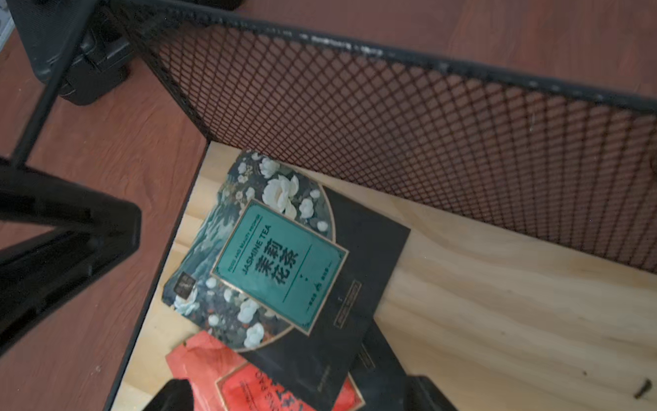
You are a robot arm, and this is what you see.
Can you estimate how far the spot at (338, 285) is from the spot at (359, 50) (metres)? 0.093 metres
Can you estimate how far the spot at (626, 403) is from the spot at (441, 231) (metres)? 0.088 metres
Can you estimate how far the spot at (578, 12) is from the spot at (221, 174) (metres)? 0.402 metres
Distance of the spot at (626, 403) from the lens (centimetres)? 13.3 centimetres
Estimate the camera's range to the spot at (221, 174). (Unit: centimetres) 16.3 centimetres
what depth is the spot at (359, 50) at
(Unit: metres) 0.082 metres
